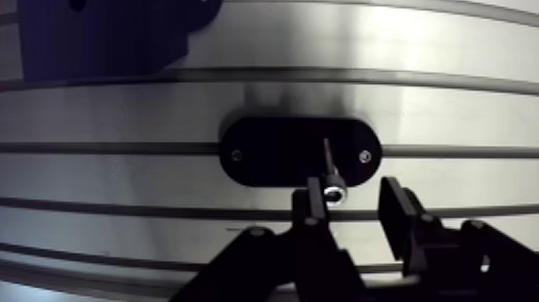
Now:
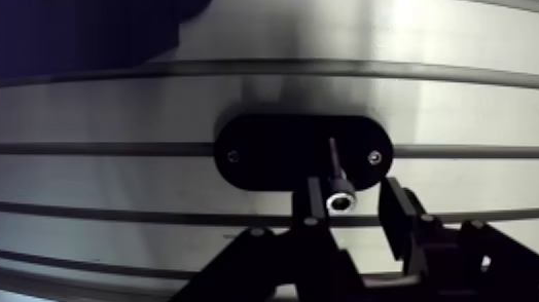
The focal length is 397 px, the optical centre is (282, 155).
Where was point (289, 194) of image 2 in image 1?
[289, 192]
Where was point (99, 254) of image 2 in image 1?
[107, 247]
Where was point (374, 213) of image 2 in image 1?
[369, 209]
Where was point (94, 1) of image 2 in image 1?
[115, 15]
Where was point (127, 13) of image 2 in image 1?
[145, 27]
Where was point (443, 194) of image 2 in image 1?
[428, 190]
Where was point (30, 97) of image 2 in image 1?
[45, 99]
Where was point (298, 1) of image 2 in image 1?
[296, 15]
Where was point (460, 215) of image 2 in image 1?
[446, 211]
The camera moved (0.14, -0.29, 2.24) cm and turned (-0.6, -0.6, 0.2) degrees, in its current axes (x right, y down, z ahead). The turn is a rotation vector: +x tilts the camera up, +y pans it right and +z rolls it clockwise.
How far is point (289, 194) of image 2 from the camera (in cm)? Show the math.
Same point in image 1: (289, 192)
Lens distortion: small
With the camera's turn undone = (289, 192) rotated by (0.6, 0.6, -0.2) degrees = (293, 188)
Disparity in y = 188 − 194 = -6 px, too small to triangulate
Depth ≈ 24.8 cm
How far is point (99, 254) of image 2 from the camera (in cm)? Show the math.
Same point in image 1: (107, 247)
Lens distortion: too large to triangulate
Depth ≈ 26.9 cm
